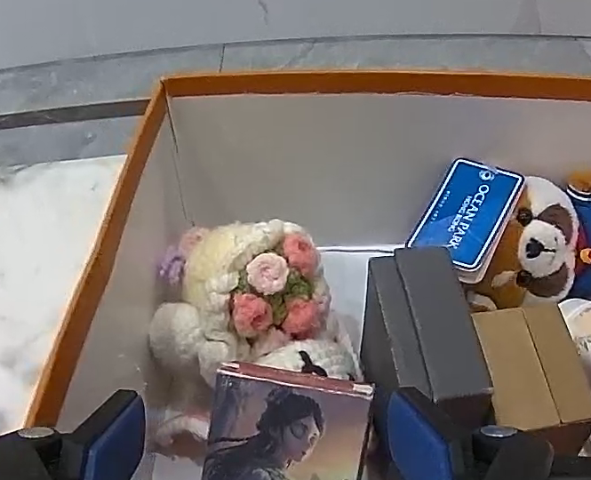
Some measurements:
[request] distance from camera to the spot at pixel (427, 2) in centimetres? Reply in plain English.
[reply] The spot at pixel (427, 2) sits about 131.2 cm away.
[request] At what distance from the camera does the spot at pixel (580, 22) appear in centimetres? Reply in plain English.
[reply] I'd estimate 133.0 cm.
[request] How far is the spot at pixel (427, 2) from the spot at pixel (555, 264) in centimetres? Reply in plain English.
[reply] 114.9 cm
[request] How far is the spot at pixel (555, 264) from me, looking through this camera in centimetres? Reply in plain English.
[reply] The spot at pixel (555, 264) sits about 29.5 cm away.
[request] Need depth of the spot at pixel (490, 128) from the camera. I need it in centimetres. Reply in plain English.
[reply] 30.6 cm from the camera.
[request] how far away is the spot at pixel (174, 399) from the camera in this shot
I need it in centimetres. Reply in plain English.
[reply] Estimated at 27.2 cm.
